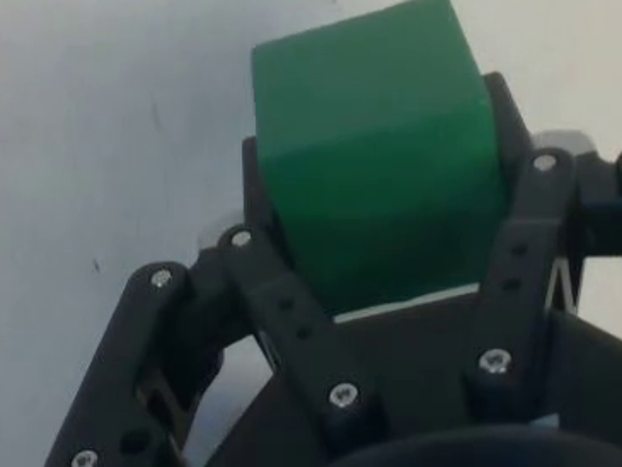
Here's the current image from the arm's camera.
Query: Checking: how far is the surface at (229, 365) from my camera right now?
Result: The surface at (229, 365) sits about 42.8 centimetres away.
Query: From where this photo was taken, how far away is the surface at (215, 29)?
Result: The depth is 34.8 centimetres.
Query: How far is the surface at (74, 319) from where the picture was taken?
Result: Somewhere near 40.8 centimetres.
Query: depth of the surface at (612, 276)
Result: That's 41.7 centimetres.
Query: How far does the camera sit from the surface at (26, 461)?
Result: 44.7 centimetres, roughly.
